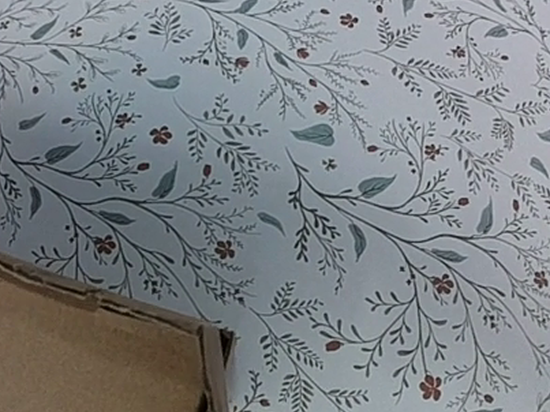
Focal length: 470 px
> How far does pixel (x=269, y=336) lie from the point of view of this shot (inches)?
12.2 in
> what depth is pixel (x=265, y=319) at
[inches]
12.4 in
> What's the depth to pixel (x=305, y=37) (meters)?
0.391 m
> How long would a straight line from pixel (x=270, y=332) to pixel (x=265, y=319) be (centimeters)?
0.9 cm
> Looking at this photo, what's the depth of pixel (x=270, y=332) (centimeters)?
31.2 cm
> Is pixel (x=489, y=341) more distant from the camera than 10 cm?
Yep
